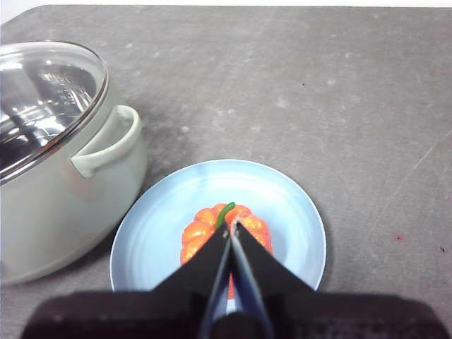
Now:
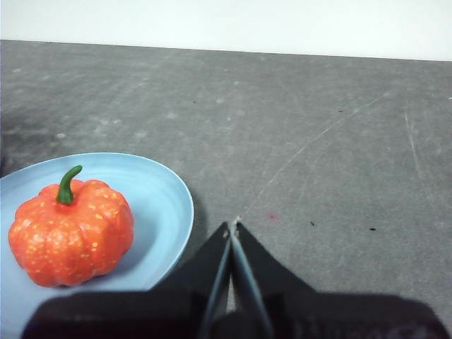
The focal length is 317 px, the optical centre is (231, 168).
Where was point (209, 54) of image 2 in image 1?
[313, 11]
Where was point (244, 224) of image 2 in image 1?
[370, 245]
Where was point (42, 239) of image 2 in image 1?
hidden
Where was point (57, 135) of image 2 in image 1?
[181, 128]
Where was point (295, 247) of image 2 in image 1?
[424, 275]
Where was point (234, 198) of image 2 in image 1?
[357, 211]
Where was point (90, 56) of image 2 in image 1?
[191, 23]
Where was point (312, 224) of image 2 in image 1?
[442, 250]
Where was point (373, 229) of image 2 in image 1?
out of view
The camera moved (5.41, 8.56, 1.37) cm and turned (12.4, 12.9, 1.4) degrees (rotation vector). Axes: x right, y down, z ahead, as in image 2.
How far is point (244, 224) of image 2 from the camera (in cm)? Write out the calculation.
In image 1: (370, 245)
Lens distortion: small
Corrected for the turn = (370, 245) rotated by (-12.4, -12.9, -1.4) degrees = (301, 312)
Shift in y = 312 - 224 = 88 px
Pixels from centre = 312 - 168 = 144 px
Depth = (focal length · move down - pixels from centre · move ahead) / shift = (317 · 8.56 - 144 · 1.37) / 88 = (2713.52 - 197.28) / 88 = 2516.24 / 88 = 28.6 cm
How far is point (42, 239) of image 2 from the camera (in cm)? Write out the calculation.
In image 1: hidden, so can't triangulate
Depth by eye ≈ 20.8 cm
